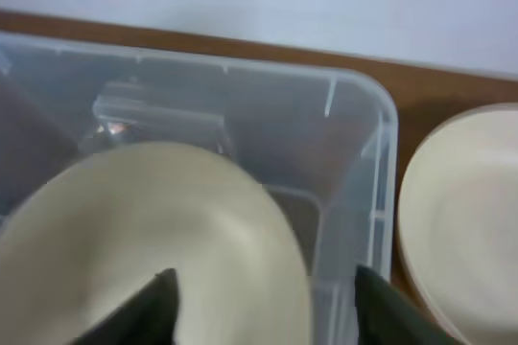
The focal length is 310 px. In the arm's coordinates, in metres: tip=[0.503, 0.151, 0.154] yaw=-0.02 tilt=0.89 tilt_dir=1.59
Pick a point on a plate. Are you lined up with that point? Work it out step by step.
Plate: at (484, 201)
Where the gripper would land if it went straight down: (268, 310)
Offset right in the image: about 0.185 m
Offset up in the image: about 0.086 m
Image right, in the arm's axes = (cos(yaw), sin(yaw)) = (cos(-0.02), sin(-0.02)) = (1.000, -0.020)
Image up, in the arm's axes = (-sin(yaw), cos(yaw)) = (0.020, 1.000)
Move = offset right * image right + offset up * image up = 0.185 * (1.000, -0.020) + 0.086 * (0.020, 1.000) = (0.187, 0.082) m
New position = tip + move = (0.503, 0.151) + (0.187, 0.082) = (0.690, 0.233) m
Length of the move = sqrt(0.187^2 + 0.082^2) = 0.204 m
Lined up (within 0.02 m)? 0.204 >= 0.02, so no
